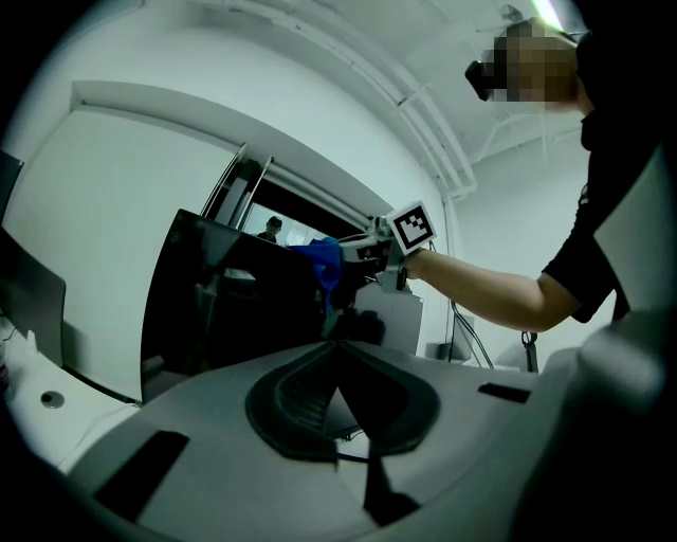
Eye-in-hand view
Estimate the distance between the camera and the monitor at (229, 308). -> 18.3 cm
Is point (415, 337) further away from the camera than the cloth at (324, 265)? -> yes
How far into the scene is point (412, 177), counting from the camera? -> 122.5 cm
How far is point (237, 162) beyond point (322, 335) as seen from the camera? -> 33.3 cm
